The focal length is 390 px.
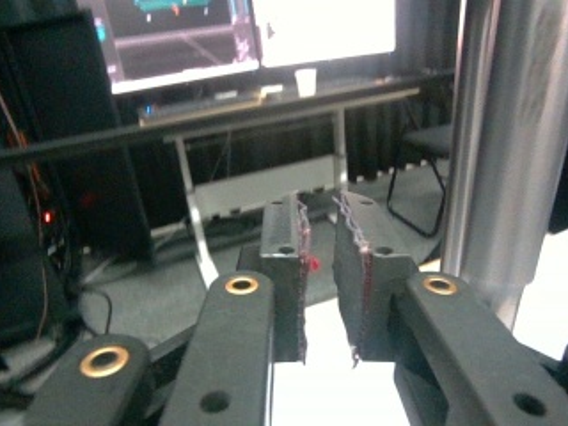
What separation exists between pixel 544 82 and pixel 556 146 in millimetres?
27

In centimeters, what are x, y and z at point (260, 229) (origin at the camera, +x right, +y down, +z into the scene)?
(-13.3, 9.3, 213.1)

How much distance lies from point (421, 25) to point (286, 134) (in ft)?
3.503

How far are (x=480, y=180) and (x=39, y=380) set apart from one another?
1.527m

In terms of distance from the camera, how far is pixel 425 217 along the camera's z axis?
207.2 cm

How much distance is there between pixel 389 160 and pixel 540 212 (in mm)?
2465

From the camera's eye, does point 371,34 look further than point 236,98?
Yes

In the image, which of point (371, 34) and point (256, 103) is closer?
point (256, 103)

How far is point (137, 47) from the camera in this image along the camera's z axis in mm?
1382

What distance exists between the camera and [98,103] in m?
1.416

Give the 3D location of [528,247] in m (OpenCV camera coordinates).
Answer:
(0.108, 0.015, 0.170)

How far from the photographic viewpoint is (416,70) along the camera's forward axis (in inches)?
93.39

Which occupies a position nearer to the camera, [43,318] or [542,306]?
[542,306]

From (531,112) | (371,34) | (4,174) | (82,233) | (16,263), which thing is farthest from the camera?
(82,233)

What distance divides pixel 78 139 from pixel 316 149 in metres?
1.450

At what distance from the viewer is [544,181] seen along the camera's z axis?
0.514 feet

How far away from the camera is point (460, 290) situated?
71 mm

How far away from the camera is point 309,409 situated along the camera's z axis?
394 mm

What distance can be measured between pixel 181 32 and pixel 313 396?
139.7 cm

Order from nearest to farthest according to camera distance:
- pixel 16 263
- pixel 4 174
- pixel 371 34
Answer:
pixel 4 174, pixel 16 263, pixel 371 34

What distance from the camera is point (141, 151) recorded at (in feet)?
6.537

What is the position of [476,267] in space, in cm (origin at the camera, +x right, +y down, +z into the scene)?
(9.0, 2.5, 17.9)

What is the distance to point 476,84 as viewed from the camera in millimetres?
152
